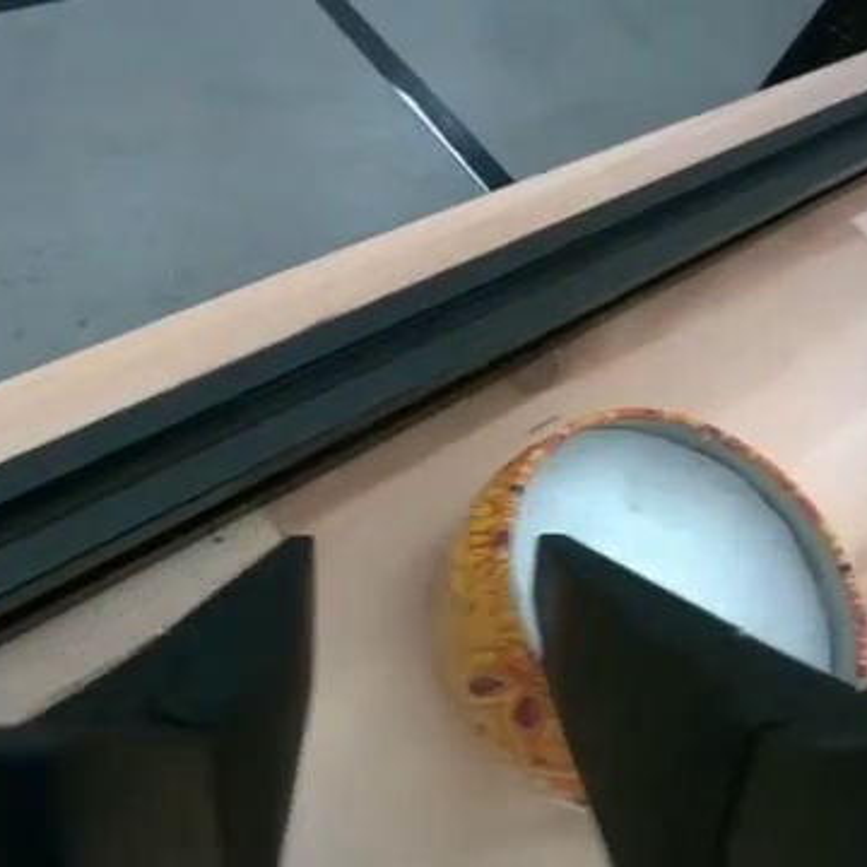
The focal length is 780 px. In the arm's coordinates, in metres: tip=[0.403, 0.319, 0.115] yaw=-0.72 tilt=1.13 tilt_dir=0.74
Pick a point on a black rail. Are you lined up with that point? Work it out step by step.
Black rail: pixel (304, 413)
Spot straight below the gripper: (360, 713)
Error right in the picture ≈ -0.018 m
Error up in the picture ≈ 0.046 m
Picture right, in the arm's axes = (cos(yaw), sin(yaw)) = (cos(-0.72), sin(-0.72)) = (0.752, -0.659)
Picture up, in the arm's axes = (-sin(yaw), cos(yaw)) = (0.659, 0.752)
Move = error right × picture right + error up × picture up = -0.018 × (0.752, -0.659) + 0.046 × (0.659, 0.752) = (0.017, 0.046) m
Goal = tip + move = (0.403, 0.319) + (0.017, 0.046) = (0.420, 0.365) m
Distance to move = √(0.017² + 0.046²) = 0.049 m
Lined up (within 0.02 m)? 0.049 ≥ 0.02, so no
